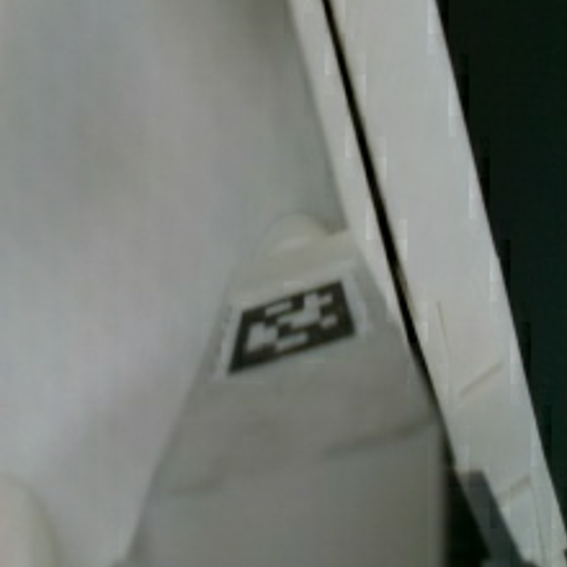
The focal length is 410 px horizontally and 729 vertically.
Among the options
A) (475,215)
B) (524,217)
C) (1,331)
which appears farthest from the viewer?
(1,331)

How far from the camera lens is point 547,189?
12.4 cm

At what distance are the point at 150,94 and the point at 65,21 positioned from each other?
0.03 metres

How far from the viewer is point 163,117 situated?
0.13 metres

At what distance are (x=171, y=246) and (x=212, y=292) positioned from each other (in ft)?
0.05

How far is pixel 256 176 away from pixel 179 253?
31 millimetres

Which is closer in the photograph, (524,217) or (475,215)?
(475,215)

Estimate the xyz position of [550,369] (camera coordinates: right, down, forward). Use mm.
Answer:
(87, 16, 132)

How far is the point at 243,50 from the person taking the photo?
0.415 feet

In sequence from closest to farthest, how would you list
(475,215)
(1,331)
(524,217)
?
1. (475,215)
2. (524,217)
3. (1,331)

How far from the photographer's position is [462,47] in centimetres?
12.0

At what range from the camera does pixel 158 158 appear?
13.5 cm

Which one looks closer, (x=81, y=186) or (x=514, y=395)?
(x=514, y=395)

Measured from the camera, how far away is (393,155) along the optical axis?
101 mm

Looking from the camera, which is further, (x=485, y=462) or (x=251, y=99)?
(x=251, y=99)

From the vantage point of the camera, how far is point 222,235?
136 mm

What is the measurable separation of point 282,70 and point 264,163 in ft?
0.06

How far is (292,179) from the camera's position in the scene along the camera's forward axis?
5.17 inches

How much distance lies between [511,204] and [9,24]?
161 millimetres

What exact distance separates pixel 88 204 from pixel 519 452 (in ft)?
0.45

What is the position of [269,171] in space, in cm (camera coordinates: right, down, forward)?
(-0.5, -2.1, 13.2)

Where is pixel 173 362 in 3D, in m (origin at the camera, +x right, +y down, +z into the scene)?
(-0.038, 0.016, 0.143)

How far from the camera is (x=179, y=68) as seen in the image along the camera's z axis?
5.11 inches
